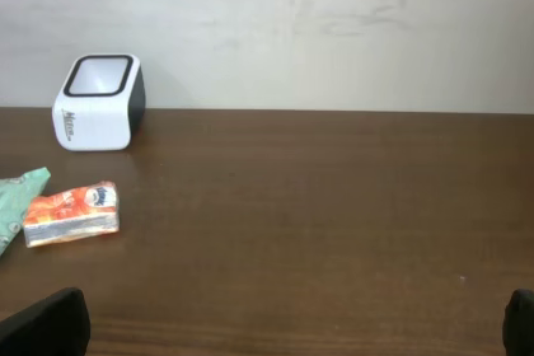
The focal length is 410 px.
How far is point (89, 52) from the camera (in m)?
0.594
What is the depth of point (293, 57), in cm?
59.4
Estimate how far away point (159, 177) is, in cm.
46.3
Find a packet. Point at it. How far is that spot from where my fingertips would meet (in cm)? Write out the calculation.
Where the fingertips would meet: pixel (290, 311), depth ≈ 9.5 cm
Packet: pixel (70, 216), depth ≈ 35.5 cm
Ahead = object depth - fingertip depth = 35.5 - 9.5 = 26.0 cm
Right of the fingertips ≈ -19.1 cm
Down from the fingertips ≈ 1.4 cm
Distance = √(ahead² + right² + down²) = √(26.0² + (-19.1)² + 1.4²) = 32.3 cm
